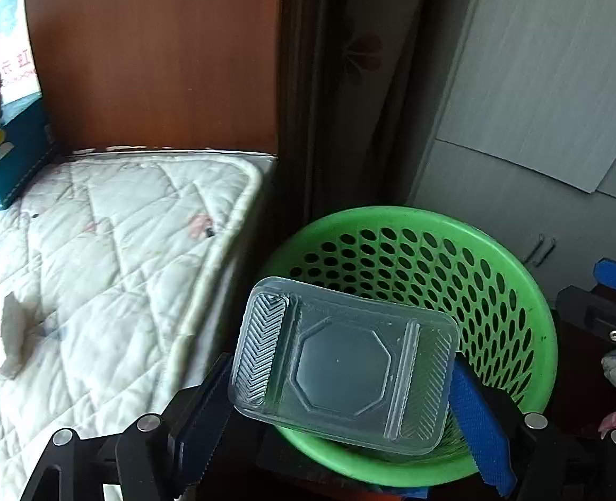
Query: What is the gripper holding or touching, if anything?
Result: A clear plastic container
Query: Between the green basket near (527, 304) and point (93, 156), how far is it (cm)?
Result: 48.5 cm
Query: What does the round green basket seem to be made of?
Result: It seems to be made of plastic.
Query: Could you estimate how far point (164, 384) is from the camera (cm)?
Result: 16.1 cm
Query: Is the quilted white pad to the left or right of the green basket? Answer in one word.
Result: Left
